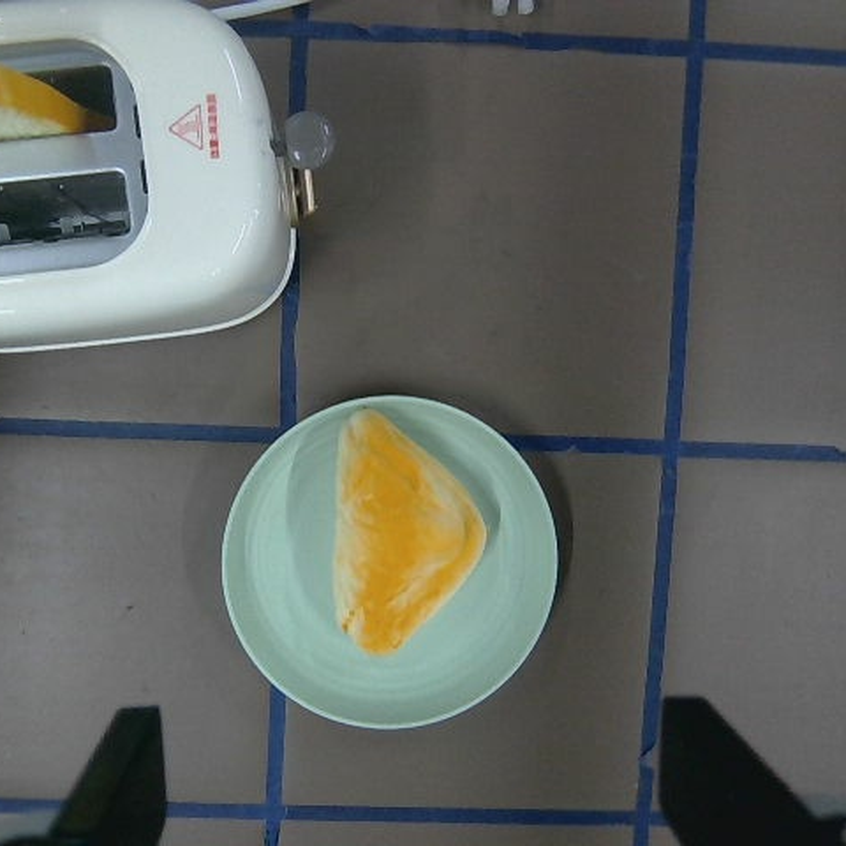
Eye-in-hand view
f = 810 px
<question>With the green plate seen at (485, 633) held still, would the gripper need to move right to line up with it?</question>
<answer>Yes.</answer>
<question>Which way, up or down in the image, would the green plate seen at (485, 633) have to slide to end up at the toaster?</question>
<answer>Up.</answer>
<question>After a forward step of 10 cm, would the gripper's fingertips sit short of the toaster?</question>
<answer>Yes.</answer>
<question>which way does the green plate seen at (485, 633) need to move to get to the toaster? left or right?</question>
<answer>Left.</answer>
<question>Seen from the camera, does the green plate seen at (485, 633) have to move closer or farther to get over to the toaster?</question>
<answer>Closer.</answer>
